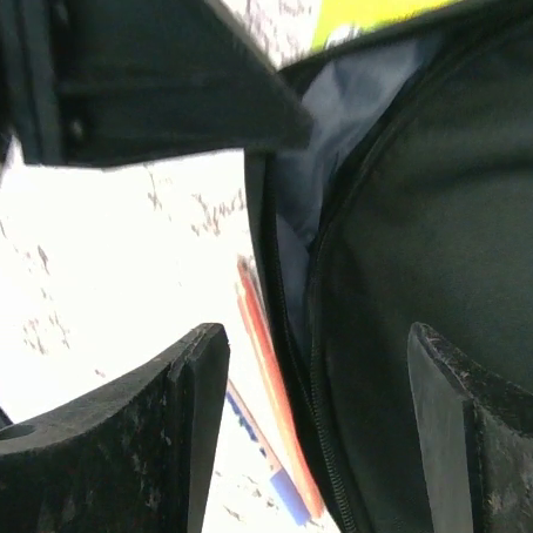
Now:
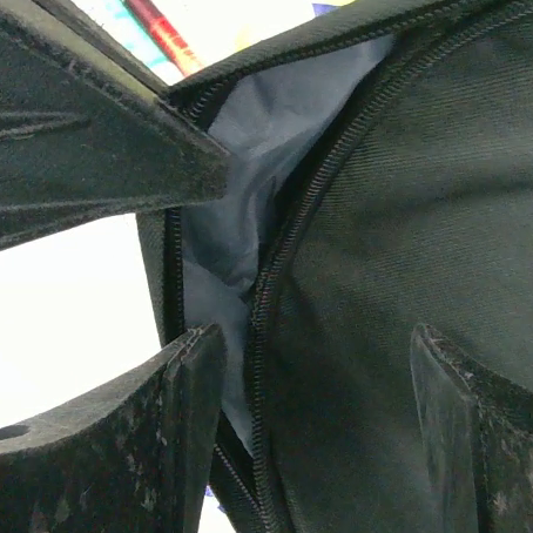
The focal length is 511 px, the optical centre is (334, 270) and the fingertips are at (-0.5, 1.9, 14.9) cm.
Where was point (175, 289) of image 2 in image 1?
[270, 230]
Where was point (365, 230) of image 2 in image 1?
[402, 200]
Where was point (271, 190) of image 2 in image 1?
[335, 164]
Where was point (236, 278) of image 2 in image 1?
[303, 232]
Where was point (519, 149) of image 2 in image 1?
[520, 138]
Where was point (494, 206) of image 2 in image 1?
[503, 183]
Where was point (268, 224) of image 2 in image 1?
[329, 191]
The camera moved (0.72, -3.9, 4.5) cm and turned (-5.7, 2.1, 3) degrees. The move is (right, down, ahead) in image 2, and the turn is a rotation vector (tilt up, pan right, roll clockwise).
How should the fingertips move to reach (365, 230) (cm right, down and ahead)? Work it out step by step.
Match in image 1: (402, 200)
Lens distortion: small
With the camera's turn undone = (402, 200) rotated by (5.7, -2.1, -3) degrees = (379, 145)
Disparity in y = 145 − 230 = -85 px
Pixels from centre = 145 − 270 = -125 px
Depth = (focal length × move down − pixels from centre × move ahead) ÷ disparity = (511 × (-3.9) − (-125) × 4.5) ÷ (-85) = (-1992.9 − (-562.5)) ÷ (-85) = -1430.4 ÷ (-85) = 16.8 cm
Right of the camera = (x − centre x) × depth ÷ focal length = (365 − 334) × 16.8 ÷ 511 = 1.0 cm
Down from the camera = (y − centre y) × depth ÷ focal length = (230 − 270) × 16.8 ÷ 511 = -1.3 cm
Offset = (right, down, depth) − fingertips = (1.0, -1.3, 16.8) − (-0.5, 1.9, 14.9) = (1.5, -3.2, 1.9) cm
Between the fingers? no
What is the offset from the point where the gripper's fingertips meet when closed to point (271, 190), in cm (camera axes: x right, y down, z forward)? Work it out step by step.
Match in image 1: (335, 164)
Lens distortion: small
With the camera's turn undone = (335, 164) rotated by (5.7, -2.1, -3) degrees = (309, 110)
Disparity in y = 110 − 190 = -80 px
Pixels from centre = 110 − 270 = -160 px
Depth = (focal length × move down − pixels from centre × move ahead) ÷ disparity = (511 × (-3.9) − (-160) × 4.5) ÷ (-80) = (-1992.9 − (-720)) ÷ (-80) = -1272.9 ÷ (-80) = 15.9 cm
Right of the camera = (x − centre x) × depth ÷ focal length = (271 − 334) × 15.9 ÷ 511 = -2.0 cm
Down from the camera = (y − centre y) × depth ÷ focal length = (190 − 270) × 15.9 ÷ 511 = -2.5 cm
Offset = (right, down, depth) − fingertips = (-2.0, -2.5, 15.9) − (-0.5, 1.9, 14.9) = (-1.5, -4.4, 1.0) cm
Between the fingers? no
